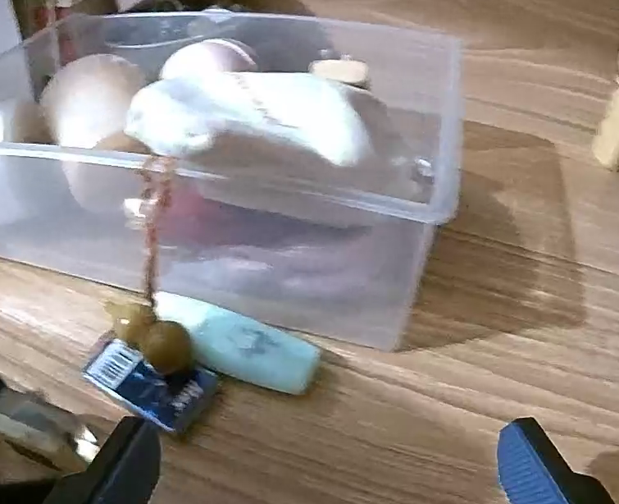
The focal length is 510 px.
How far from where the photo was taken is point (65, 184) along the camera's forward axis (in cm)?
17.3

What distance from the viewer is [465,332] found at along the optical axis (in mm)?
197

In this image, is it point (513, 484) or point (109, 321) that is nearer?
point (513, 484)

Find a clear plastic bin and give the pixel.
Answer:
[411,272]

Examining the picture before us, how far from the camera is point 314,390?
17.9cm

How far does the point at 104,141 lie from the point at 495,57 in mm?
265

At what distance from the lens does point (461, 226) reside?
24.6cm

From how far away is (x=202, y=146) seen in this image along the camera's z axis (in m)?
0.145

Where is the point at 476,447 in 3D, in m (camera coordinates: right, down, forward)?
(0.058, 0.067, 0.160)

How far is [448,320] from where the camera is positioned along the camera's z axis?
0.202 metres

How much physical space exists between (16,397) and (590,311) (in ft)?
0.788

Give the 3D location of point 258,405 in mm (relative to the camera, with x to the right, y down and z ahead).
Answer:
(-18, 54, 174)

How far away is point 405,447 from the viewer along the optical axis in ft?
0.529

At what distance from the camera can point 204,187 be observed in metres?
0.154

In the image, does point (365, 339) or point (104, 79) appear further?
point (104, 79)

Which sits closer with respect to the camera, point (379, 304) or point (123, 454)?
point (123, 454)

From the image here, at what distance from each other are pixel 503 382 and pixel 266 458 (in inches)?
3.66
